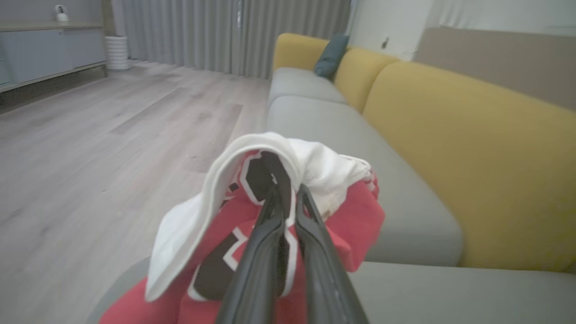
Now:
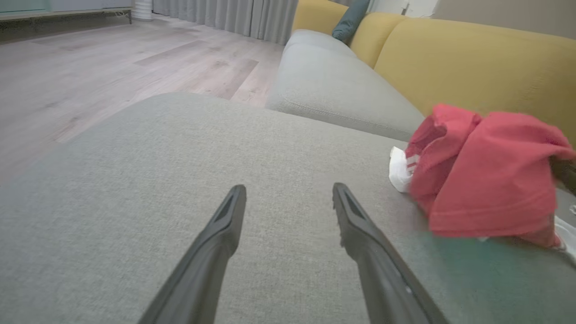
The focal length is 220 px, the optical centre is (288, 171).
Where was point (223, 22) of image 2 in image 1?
[203, 62]
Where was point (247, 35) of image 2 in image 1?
[228, 72]
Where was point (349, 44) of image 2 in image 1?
[333, 80]
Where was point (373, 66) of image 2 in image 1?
[362, 112]
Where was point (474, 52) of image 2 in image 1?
[484, 126]
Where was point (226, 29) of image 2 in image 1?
[206, 68]
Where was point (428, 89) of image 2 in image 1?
[433, 156]
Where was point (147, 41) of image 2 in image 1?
[124, 98]
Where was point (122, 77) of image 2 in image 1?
[98, 155]
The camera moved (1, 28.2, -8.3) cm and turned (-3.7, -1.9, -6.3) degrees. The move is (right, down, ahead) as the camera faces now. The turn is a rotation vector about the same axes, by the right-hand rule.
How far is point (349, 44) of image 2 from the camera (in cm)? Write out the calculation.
Same point in image 1: (333, 80)
Lens distortion: small
With the camera's turn undone = (333, 80) rotated by (3.7, 1.9, 6.3) degrees = (353, 68)
Shift in y = 68 − 44 = 24 px
Pixels from centre = 68 − 171 = -103 px
Depth = (focal length × move down − pixels from centre × move ahead) ÷ shift = (220 × 28.2 − (-103) × (-8.3)) ÷ 24 = (6204 − 854.9) ÷ 24 = 5349.1 ÷ 24 = 222.9 cm
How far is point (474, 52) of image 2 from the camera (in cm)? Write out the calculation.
Same point in image 1: (484, 126)
Lens distortion: too large to triangulate
Estimated depth ≈ 68.5 cm
